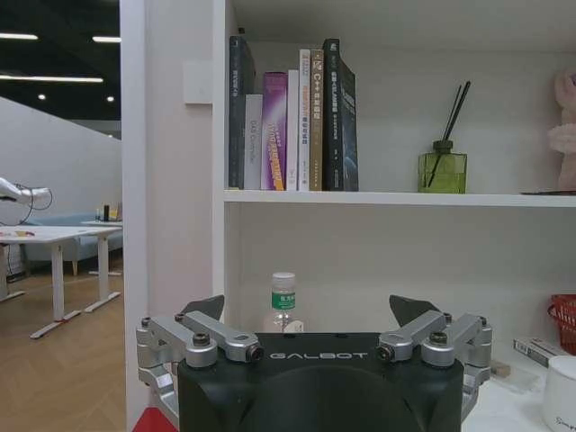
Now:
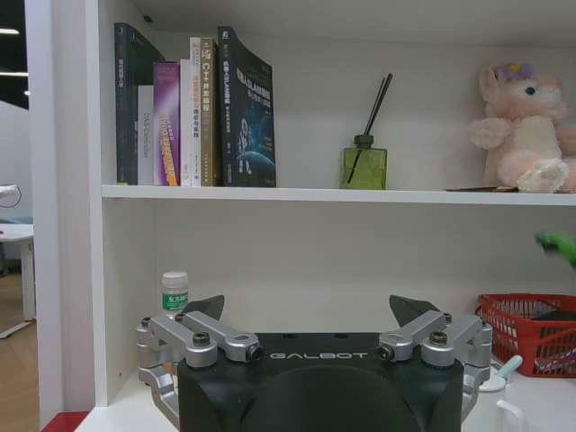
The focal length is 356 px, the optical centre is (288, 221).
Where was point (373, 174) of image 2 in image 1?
[451, 178]
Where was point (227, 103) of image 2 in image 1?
[334, 111]
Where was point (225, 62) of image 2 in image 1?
[333, 73]
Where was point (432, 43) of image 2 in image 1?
[508, 51]
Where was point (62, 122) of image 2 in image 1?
[152, 129]
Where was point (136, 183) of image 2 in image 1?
[243, 187]
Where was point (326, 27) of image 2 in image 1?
[411, 37]
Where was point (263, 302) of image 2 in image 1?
[342, 302]
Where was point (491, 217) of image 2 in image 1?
[563, 219]
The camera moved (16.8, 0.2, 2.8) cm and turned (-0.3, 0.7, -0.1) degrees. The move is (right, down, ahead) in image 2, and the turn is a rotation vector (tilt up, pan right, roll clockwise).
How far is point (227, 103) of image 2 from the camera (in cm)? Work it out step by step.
In image 1: (334, 111)
Lens distortion: small
Without the rotation = (334, 111) rotated by (0.3, -0.7, 0.1) degrees = (330, 109)
Shift in x = 330 − 227 = 103 px
Pixels from centre = 330 − 288 = 42 px
Depth = (focal length × move right − pixels from centre × move ahead) ÷ shift = (356 × 16.8 − 42 × 2.8) ÷ 103 = (5980.8 − 117.6) ÷ 103 = 5863.2 ÷ 103 = 56.9 cm
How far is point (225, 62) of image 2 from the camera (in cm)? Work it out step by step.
In image 1: (333, 73)
Lens distortion: small
Without the rotation = (333, 73) rotated by (0.3, -0.7, 0.1) degrees = (329, 71)
Shift in x = 329 − 225 = 104 px
Pixels from centre = 329 − 288 = 41 px
Depth = (focal length × move right − pixels from centre × move ahead) ÷ shift = (356 × 16.8 − 41 × 2.8) ÷ 104 = (5980.8 − 114.8) ÷ 104 = 5866 ÷ 104 = 56.4 cm
